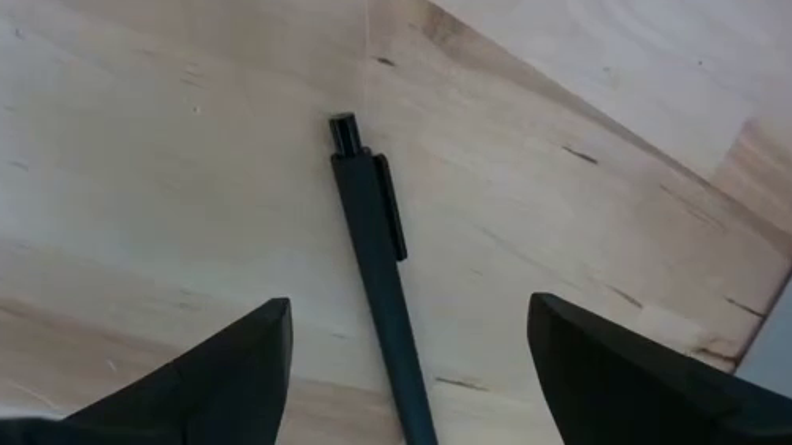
EE-frame delta to the black pen @ 362,171: left: 1.0 centimeters, up: 2.6 centimeters, forward: 2.4 centimeters
